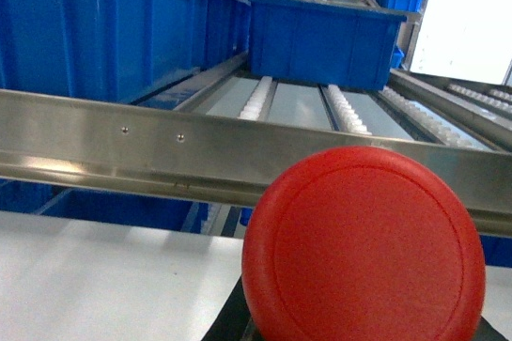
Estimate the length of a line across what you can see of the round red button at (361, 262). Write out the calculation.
True size ≈ 4.1 cm
Opposite edges: (241, 262), (484, 262)
Size in the image = 484 − 241 = 243 px
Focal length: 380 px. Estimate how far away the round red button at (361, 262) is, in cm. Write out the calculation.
Distance = focal length × true size / size in the image = 380 × 4.1 / 243 = 6.4 cm
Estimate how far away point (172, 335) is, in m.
0.364
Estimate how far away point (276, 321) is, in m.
0.060
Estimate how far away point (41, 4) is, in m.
0.353
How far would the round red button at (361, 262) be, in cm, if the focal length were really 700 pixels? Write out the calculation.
Distance = focal length × true size / size in the image = 700 × 4.1 / 243 = 11.8 cm
